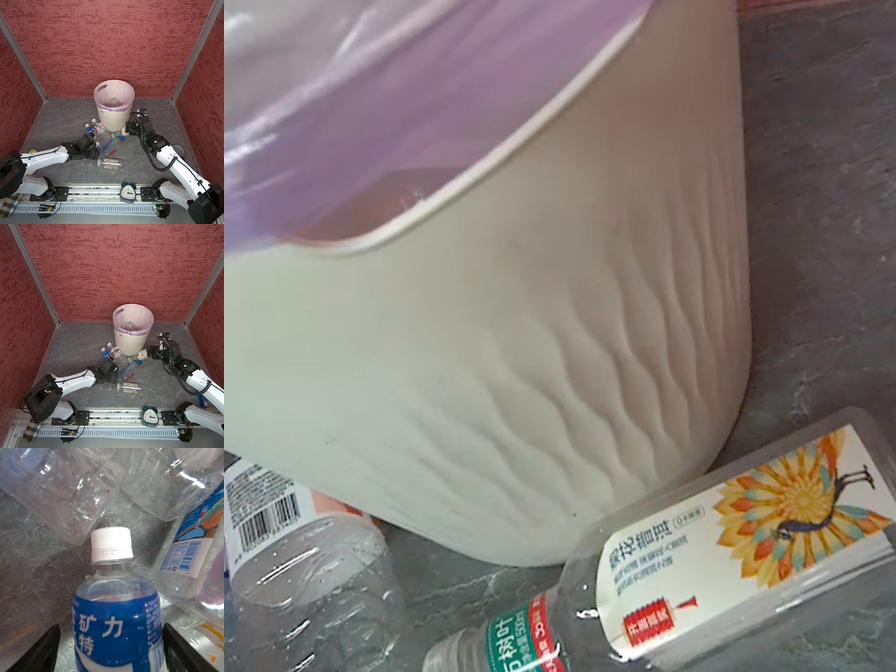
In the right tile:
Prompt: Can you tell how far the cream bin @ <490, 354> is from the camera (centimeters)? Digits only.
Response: 17.9

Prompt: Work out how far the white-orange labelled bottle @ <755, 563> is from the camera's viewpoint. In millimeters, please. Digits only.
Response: 256

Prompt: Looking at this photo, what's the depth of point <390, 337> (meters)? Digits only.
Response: 0.159

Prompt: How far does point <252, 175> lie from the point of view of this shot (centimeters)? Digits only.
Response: 11.4

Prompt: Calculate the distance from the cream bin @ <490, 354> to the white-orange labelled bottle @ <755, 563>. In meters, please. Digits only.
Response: 0.138

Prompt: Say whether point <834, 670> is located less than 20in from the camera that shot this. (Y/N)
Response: Y

